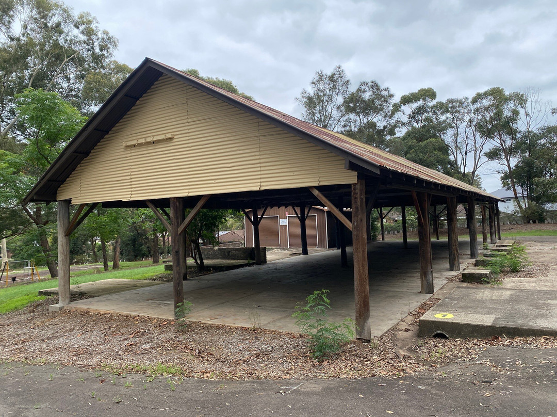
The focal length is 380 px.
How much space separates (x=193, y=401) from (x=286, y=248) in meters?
22.1

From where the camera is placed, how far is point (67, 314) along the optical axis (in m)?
8.67

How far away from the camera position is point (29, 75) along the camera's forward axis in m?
26.0

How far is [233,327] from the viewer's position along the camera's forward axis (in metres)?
6.61

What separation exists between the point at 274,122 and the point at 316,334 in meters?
3.25

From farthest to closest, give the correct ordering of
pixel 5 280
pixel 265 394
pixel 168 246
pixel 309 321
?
1. pixel 168 246
2. pixel 5 280
3. pixel 309 321
4. pixel 265 394

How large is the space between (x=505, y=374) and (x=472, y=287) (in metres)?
4.33

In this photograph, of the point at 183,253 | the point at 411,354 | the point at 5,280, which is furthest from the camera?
the point at 5,280

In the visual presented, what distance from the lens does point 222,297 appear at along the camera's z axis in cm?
948

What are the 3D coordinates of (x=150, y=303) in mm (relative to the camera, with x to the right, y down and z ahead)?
(-3120, 2313, 9180)

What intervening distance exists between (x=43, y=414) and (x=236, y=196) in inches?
239

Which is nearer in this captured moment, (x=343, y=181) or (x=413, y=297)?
(x=343, y=181)

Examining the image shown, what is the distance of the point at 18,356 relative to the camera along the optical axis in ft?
19.5

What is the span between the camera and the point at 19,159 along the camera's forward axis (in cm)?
1428

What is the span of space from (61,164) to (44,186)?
32.5 inches

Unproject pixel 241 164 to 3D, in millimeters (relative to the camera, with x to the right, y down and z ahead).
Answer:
(-657, -777, 6695)

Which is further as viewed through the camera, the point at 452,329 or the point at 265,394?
the point at 452,329

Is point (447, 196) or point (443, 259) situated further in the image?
point (443, 259)

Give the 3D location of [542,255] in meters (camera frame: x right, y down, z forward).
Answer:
(10.47, 1.87, 14.88)

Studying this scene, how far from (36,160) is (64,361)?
1194 centimetres

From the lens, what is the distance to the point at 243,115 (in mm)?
6719

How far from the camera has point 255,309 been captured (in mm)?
7918

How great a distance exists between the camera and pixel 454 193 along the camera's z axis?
37.5 ft
